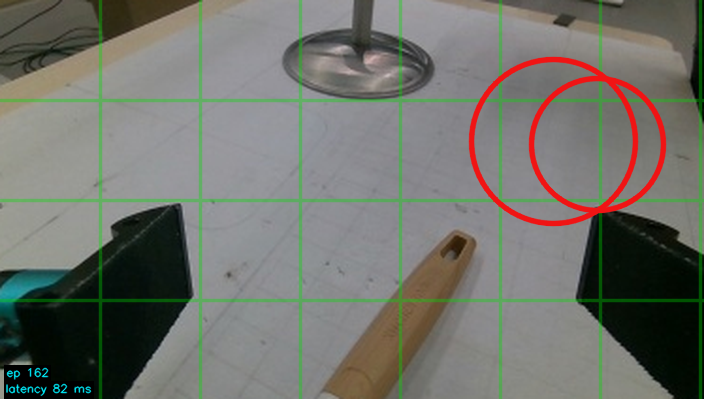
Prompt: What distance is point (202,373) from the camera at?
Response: 177 mm

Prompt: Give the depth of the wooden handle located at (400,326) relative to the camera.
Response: 180 mm

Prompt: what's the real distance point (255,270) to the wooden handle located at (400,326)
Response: 84 mm

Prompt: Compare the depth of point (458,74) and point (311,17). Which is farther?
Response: point (311,17)

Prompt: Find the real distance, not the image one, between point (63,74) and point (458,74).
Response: 363 mm

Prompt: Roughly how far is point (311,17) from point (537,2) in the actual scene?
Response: 2599 mm

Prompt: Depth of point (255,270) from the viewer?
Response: 218 mm

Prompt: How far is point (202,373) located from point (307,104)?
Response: 229 mm

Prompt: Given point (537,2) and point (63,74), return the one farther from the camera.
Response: point (537,2)

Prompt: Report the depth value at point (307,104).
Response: 342 mm

